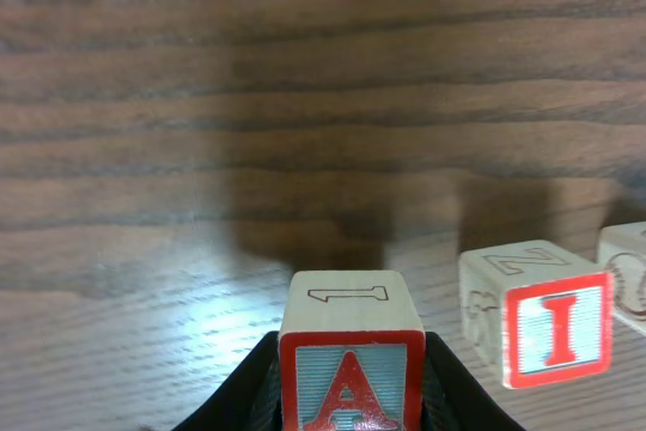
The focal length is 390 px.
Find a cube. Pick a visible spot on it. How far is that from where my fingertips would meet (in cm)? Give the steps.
Where the fingertips would meet: pixel (344, 354), depth ≈ 9.5 cm
Cube: pixel (535, 292), depth ≈ 9.6 cm
Forward = object depth − fingertip depth = 9.6 − 9.5 = 0.1 cm
Right of the fingertips ≈ 4.7 cm
Down from the fingertips ≈ -1.5 cm
Distance = √(forward² + right² + down²) = √(0.1² + 4.7² + (-1.5)²) = 4.9 cm
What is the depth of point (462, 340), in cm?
13.1
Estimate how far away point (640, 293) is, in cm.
11.2
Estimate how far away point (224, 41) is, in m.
0.104
